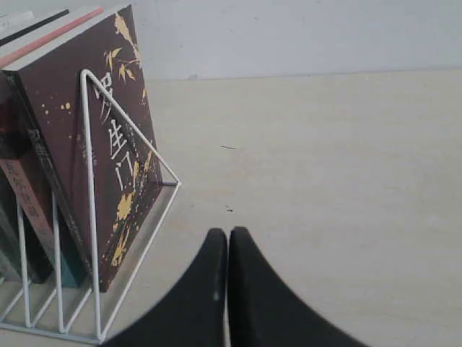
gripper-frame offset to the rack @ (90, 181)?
9.9 centimeters to the left, 3.5 centimeters down, 13.7 centimeters forward

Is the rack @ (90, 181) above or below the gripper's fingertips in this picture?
Above

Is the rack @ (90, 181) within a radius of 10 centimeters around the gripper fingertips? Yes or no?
No

